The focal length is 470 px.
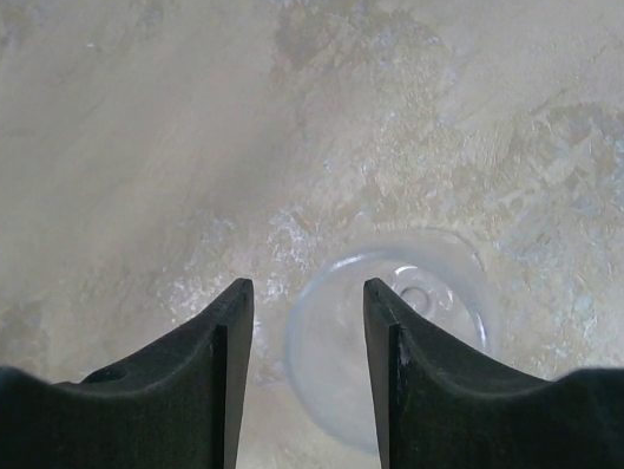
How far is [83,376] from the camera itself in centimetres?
39.0

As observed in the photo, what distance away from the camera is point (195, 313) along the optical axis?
0.356m

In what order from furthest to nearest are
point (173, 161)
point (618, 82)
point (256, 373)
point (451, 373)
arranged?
point (173, 161) > point (256, 373) > point (618, 82) > point (451, 373)

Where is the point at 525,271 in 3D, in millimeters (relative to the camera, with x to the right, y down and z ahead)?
(130, 22, 280)

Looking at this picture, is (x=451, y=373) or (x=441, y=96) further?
(x=441, y=96)

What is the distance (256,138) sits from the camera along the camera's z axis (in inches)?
13.57

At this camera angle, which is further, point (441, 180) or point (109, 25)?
point (109, 25)

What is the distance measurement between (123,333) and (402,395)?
34.5 cm

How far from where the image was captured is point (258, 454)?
333mm

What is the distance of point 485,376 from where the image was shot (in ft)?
0.244

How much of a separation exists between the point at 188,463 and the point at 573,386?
58 millimetres

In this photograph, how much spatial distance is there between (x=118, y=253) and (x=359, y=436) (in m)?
0.238

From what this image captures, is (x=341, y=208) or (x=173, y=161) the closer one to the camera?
(x=341, y=208)

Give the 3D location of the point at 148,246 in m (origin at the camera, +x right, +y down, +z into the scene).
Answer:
(-0.132, 0.010, 0.373)

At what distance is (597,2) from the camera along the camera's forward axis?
10.80 inches

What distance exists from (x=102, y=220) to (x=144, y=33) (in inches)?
6.27

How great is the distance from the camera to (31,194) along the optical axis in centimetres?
41.8

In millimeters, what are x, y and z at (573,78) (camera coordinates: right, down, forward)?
(157, -94, 277)

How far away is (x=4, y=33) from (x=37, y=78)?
2.62 inches

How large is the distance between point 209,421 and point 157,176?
12.61 inches

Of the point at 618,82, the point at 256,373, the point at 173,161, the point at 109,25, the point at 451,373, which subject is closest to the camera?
the point at 451,373

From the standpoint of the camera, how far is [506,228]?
28.5 centimetres

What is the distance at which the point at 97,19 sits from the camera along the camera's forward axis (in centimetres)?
40.1
